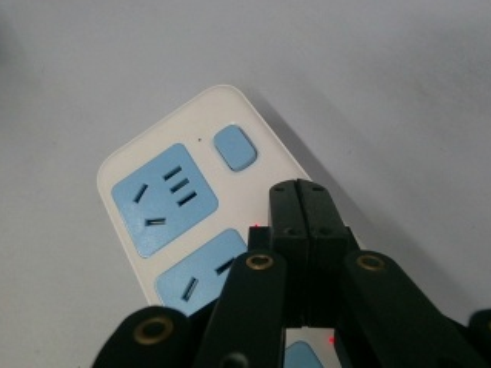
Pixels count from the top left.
- gripper aperture needed for the blue button seen at 236,148? I need it in mm.
= 12
